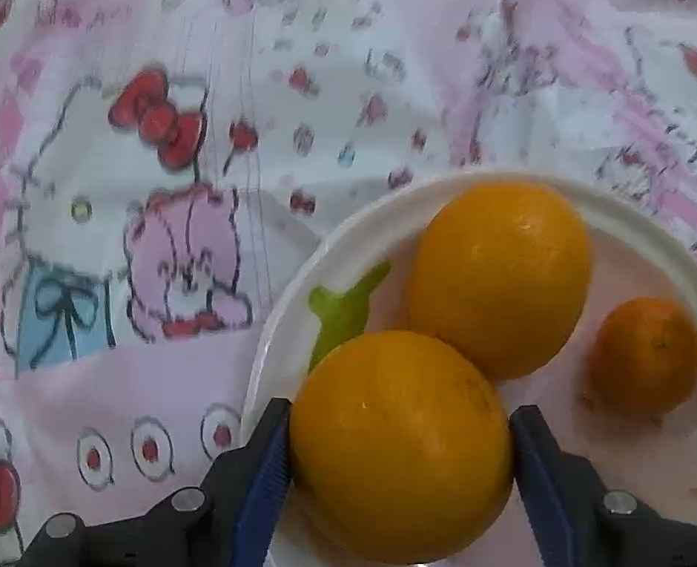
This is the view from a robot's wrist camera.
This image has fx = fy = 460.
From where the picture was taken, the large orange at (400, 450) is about 91 mm away.
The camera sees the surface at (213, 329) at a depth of 142 mm.
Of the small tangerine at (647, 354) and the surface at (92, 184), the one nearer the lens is the small tangerine at (647, 354).
